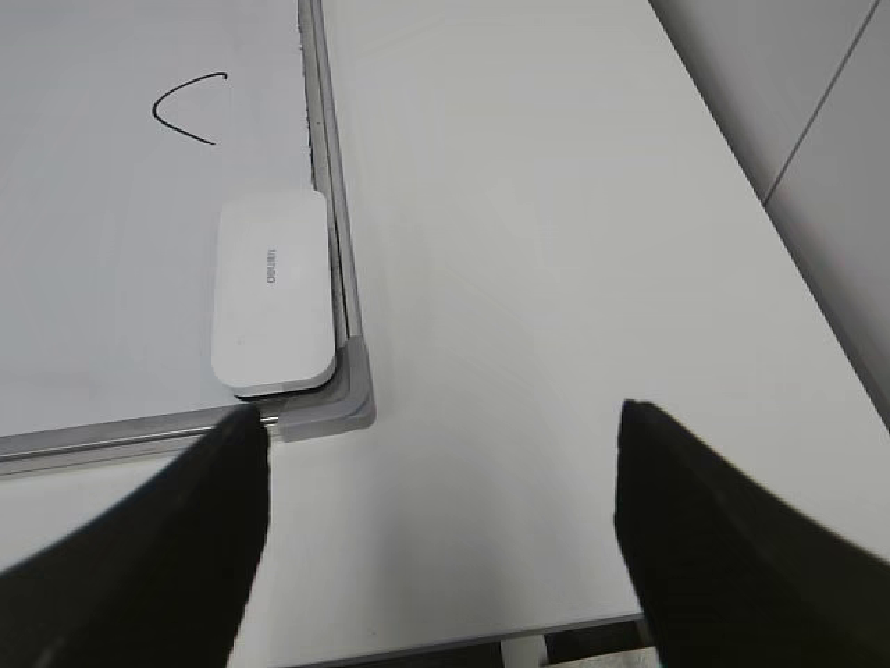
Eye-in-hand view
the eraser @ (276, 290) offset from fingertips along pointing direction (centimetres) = 23.6
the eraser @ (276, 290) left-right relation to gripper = left
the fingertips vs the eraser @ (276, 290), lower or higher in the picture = lower
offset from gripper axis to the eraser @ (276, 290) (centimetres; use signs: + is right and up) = [-8.3, -6.7]
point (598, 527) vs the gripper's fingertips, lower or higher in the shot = lower
